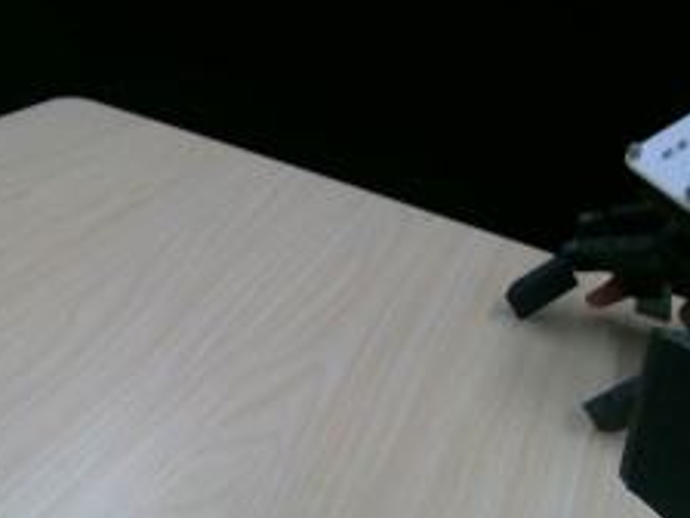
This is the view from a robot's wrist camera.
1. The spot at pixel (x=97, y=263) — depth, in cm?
It's 38.6 centimeters away.
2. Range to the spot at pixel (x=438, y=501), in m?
Somewhere near 0.289 meters.
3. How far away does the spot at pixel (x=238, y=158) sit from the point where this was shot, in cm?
Somewhere near 55.1 centimeters.
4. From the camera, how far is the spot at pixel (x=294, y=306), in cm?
Roughly 38.8 centimeters from the viewpoint.
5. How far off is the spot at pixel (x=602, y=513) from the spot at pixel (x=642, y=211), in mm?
Just about 174 millimeters.
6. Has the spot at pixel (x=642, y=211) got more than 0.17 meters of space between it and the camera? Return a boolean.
true
